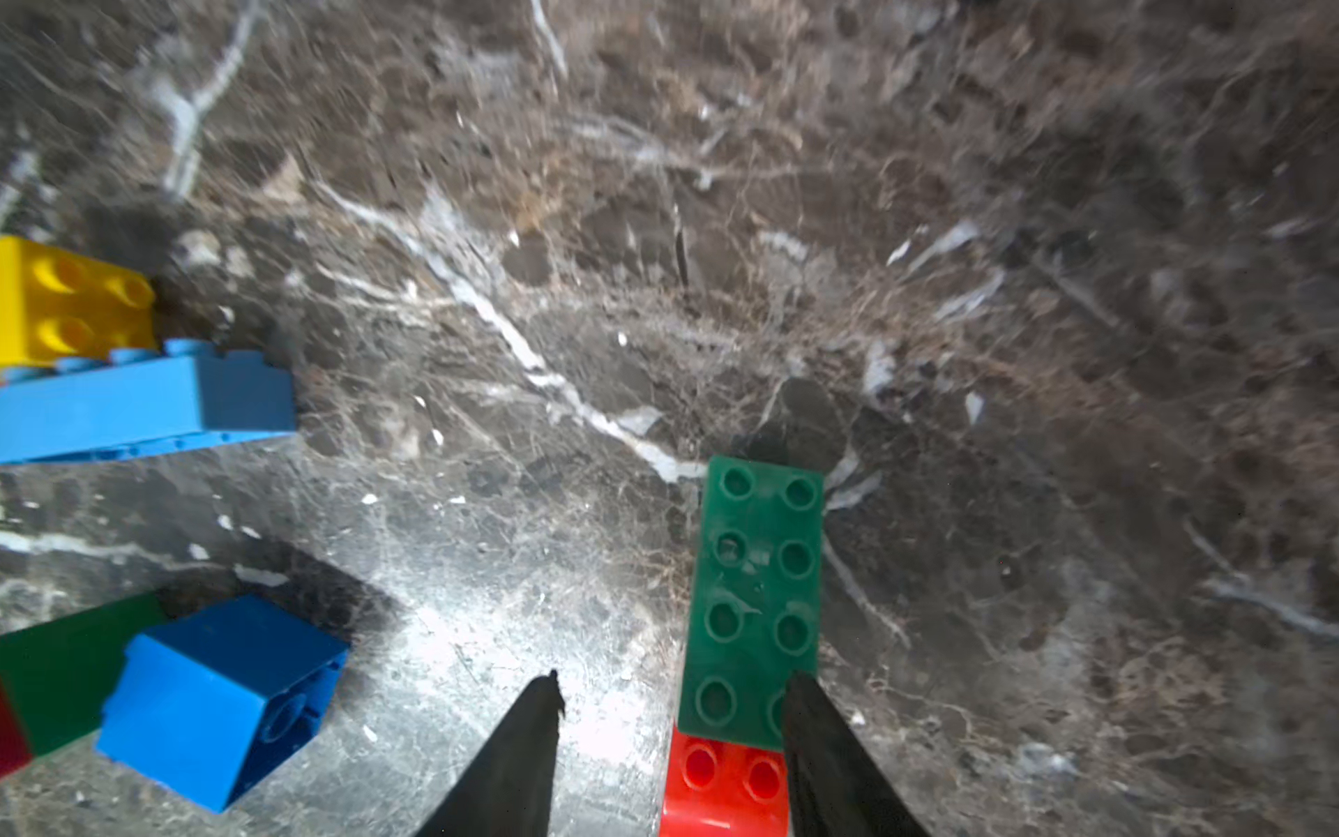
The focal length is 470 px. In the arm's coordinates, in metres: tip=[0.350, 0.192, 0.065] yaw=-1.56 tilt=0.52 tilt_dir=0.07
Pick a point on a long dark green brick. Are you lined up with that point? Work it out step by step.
Long dark green brick: pixel (758, 601)
Where the gripper would land: (671, 611)
Offset right in the image: about 0.022 m
Offset up in the image: about 0.013 m
Image right, in the arm's axes = (cos(yaw), sin(yaw)) = (cos(-1.56), sin(-1.56)) = (0.011, -1.000)
Image up, in the arm's axes = (-sin(yaw), cos(yaw)) = (1.000, 0.011)
Move = offset right * image right + offset up * image up = 0.022 * (0.011, -1.000) + 0.013 * (1.000, 0.011) = (0.013, -0.022) m
New position = tip + move = (0.350, 0.192) + (0.013, -0.022) = (0.363, 0.170) m
Length of the move = sqrt(0.013^2 + (-0.022)^2) = 0.026 m
Lined up (within 0.02 m)? 0.026 >= 0.02, so no
